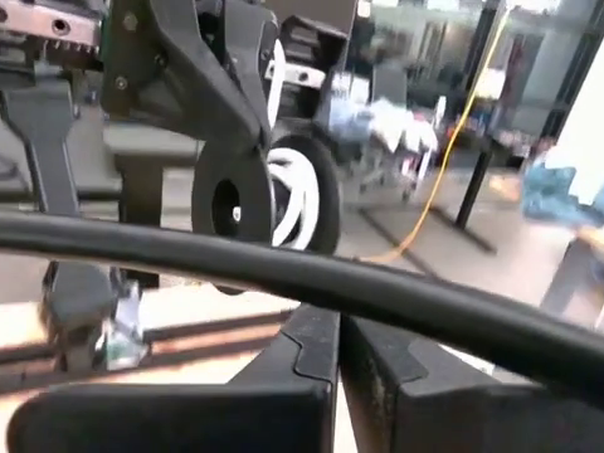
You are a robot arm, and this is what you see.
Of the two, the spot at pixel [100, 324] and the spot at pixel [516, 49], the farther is the spot at pixel [516, 49].
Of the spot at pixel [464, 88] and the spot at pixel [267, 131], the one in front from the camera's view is the spot at pixel [267, 131].
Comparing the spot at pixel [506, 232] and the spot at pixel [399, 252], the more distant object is the spot at pixel [506, 232].
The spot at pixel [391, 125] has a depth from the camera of 7.0 ft.
